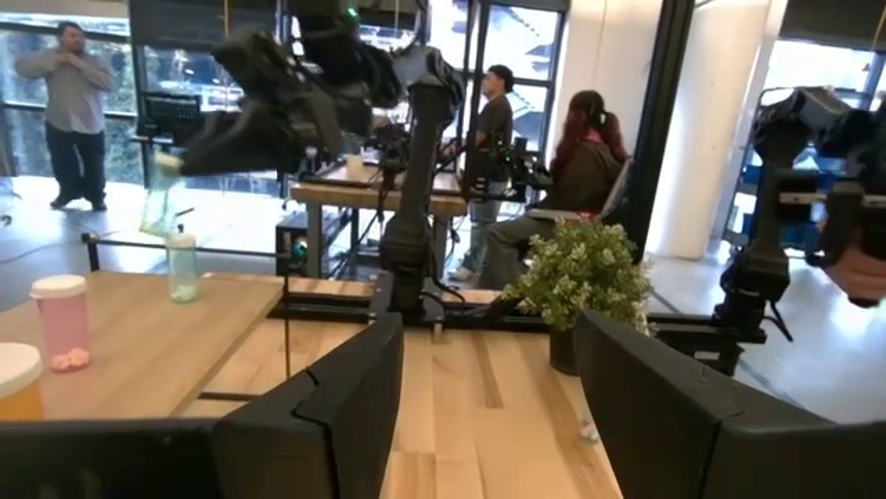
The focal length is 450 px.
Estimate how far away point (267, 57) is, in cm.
37.1
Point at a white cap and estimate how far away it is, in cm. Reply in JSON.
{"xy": [20, 355], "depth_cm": 20.3}
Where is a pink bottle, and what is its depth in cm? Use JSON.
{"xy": [60, 290], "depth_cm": 29.0}
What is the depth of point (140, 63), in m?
3.712
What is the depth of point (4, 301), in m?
2.384
